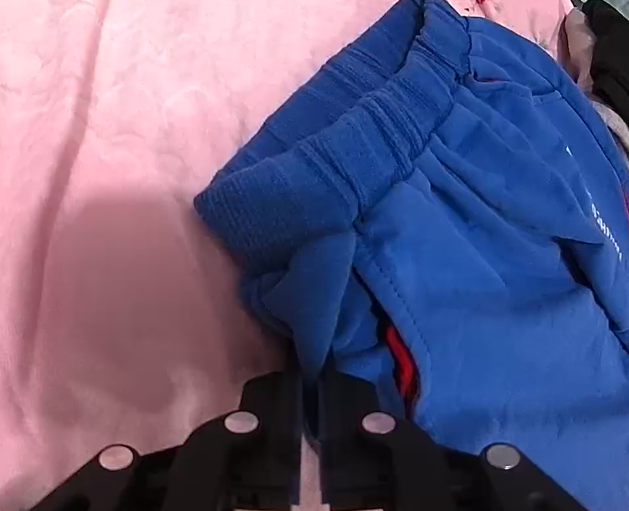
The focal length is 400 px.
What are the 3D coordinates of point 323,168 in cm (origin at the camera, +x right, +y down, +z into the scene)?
(0.3, -3.0, 13.6)

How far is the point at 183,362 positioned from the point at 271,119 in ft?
0.322

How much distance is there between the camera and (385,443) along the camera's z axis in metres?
0.071

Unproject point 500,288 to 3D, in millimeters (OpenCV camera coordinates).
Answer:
(83, 15, 167)

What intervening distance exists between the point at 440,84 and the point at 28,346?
0.202m

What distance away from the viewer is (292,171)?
13.2 centimetres

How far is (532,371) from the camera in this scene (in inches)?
6.58

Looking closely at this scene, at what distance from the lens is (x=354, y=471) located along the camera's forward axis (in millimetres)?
70

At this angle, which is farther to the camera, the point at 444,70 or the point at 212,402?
the point at 444,70

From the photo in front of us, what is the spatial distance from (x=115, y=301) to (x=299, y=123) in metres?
0.097

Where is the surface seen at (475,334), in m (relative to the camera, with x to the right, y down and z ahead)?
(0.066, 0.032, 0.153)

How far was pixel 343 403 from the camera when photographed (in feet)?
0.288

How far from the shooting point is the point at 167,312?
11.3 centimetres

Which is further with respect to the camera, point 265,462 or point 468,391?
point 468,391

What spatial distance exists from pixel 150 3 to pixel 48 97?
71mm

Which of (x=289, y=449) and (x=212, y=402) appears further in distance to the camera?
(x=212, y=402)

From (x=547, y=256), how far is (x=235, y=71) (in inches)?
6.97

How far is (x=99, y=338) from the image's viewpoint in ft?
0.326

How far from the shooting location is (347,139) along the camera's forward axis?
14.7 cm

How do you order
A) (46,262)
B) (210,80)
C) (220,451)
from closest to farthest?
(220,451), (46,262), (210,80)

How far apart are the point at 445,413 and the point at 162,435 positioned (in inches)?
4.09

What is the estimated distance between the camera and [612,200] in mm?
241

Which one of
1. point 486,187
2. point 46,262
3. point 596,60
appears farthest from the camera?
point 596,60
